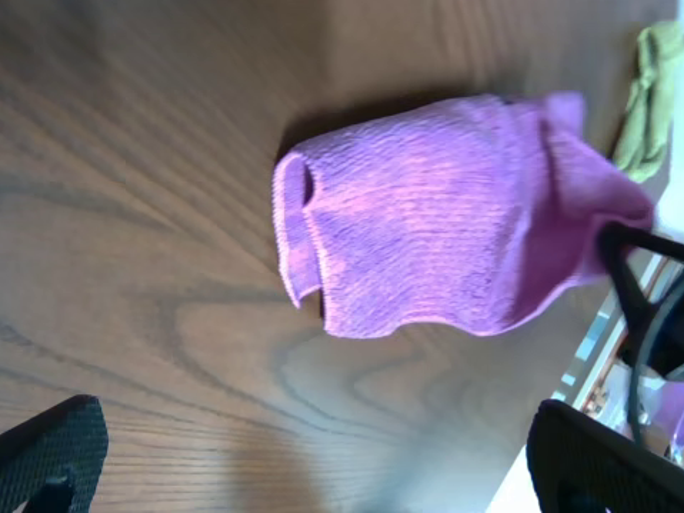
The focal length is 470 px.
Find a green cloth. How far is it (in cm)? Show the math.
Location: (640, 153)
Edge pixels: (630, 96), (673, 105)
Span in pixels = sqrt((673 - 630)^2 + (105 - 96)^2) = 44 px
True span: about 5.7 cm
Depth = focal length * true span / span in pixels = 470 * 5.7 / 44 = 60.9 cm
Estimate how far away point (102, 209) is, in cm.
18.9
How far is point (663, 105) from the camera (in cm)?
56.8
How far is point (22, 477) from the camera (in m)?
0.07
